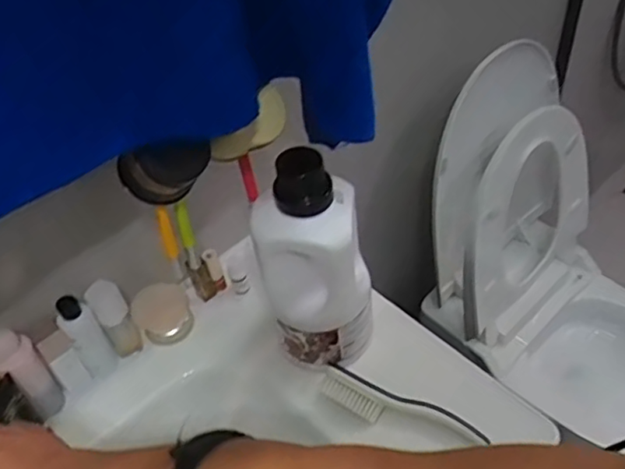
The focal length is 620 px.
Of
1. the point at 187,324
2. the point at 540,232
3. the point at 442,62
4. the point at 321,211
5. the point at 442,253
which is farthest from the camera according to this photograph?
the point at 540,232

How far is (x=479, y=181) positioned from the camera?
111.8cm

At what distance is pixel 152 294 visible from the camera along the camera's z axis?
0.779m

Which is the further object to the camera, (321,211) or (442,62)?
(442,62)

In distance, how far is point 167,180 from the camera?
1.809ft

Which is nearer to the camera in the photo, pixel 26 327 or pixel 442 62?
pixel 26 327

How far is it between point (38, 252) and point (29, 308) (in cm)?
6.3

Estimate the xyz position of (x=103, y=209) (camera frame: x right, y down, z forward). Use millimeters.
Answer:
(-251, -29, 748)

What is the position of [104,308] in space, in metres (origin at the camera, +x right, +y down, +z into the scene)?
(-0.249, 0.089, 0.746)

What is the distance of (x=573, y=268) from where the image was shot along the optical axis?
1.397 meters

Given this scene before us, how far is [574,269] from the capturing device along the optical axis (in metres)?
1.396

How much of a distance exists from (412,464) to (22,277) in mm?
530

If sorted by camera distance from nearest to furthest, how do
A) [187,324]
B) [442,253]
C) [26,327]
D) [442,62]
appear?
[26,327], [187,324], [442,62], [442,253]

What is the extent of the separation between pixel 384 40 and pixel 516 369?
0.713 metres

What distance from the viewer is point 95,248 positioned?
2.481 ft

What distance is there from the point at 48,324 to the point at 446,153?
66.5 cm

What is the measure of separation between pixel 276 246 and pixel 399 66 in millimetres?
554

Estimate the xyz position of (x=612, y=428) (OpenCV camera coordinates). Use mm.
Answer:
(632, 408, 1279)

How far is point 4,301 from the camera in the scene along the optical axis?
0.678 metres

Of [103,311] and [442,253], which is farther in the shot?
[442,253]

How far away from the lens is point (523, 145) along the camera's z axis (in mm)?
1079

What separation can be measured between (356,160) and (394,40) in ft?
1.030

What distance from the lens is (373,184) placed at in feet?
4.196
